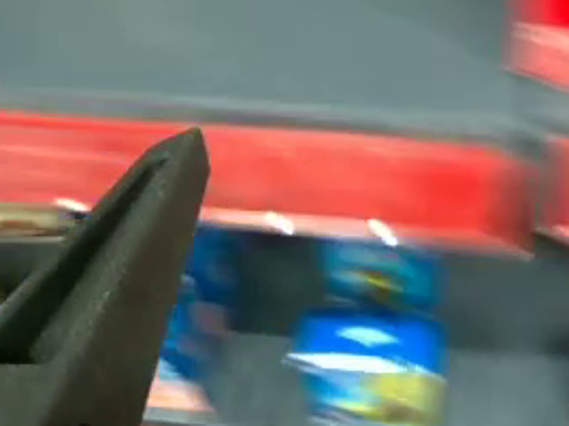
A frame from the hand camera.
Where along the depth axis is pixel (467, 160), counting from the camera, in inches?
9.4in
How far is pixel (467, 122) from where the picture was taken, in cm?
23.8cm
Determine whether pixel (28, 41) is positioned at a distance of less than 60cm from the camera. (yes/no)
yes
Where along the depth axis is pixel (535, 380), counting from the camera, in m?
0.543m
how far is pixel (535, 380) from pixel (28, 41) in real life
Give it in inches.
17.2in
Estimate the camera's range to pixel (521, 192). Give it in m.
0.239m
